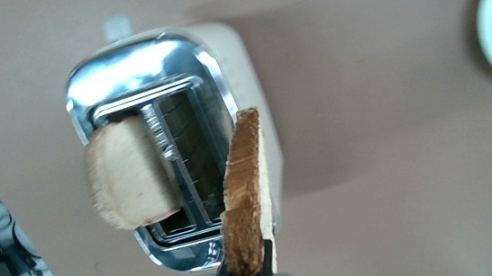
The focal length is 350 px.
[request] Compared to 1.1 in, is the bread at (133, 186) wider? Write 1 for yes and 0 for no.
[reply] 1
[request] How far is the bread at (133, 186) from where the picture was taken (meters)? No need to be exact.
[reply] Its depth is about 0.31 m.
